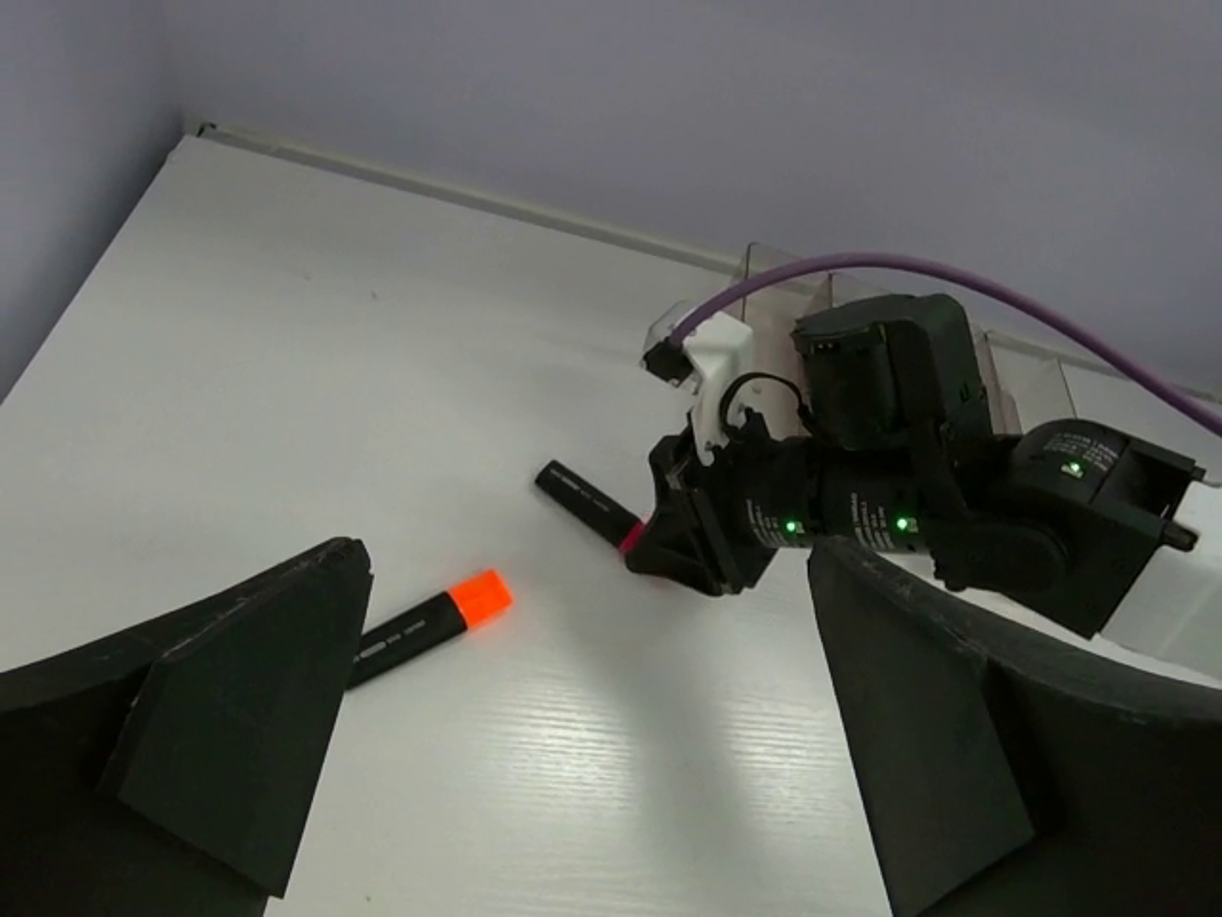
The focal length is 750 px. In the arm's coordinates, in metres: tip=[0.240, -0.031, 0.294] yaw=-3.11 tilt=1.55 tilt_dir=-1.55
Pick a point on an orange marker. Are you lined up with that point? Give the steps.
Orange marker: at (478, 600)
Going straight down, the gripper lands at: (447, 845)
Gap right in the picture ≈ 0.000 m
Gap up in the picture ≈ 0.126 m
Picture right, in the arm's axes = (cos(yaw), sin(yaw)) = (cos(-3.11), sin(-3.11)) = (-1.000, -0.032)
Picture up, in the arm's axes = (-sin(yaw), cos(yaw)) = (0.032, -1.000)
Move = gap right × picture right + gap up × picture up = 0.000 × (-1.000, -0.032) + 0.126 × (0.032, -1.000) = (0.004, -0.126) m
Target = tip + move = (0.240, -0.031) + (0.004, -0.126) = (0.244, -0.157) m
Distance to move = √(0.004² + (-0.126)²) = 0.126 m
Lined up (within 0.02 m)? 0.126 ≥ 0.02, so no
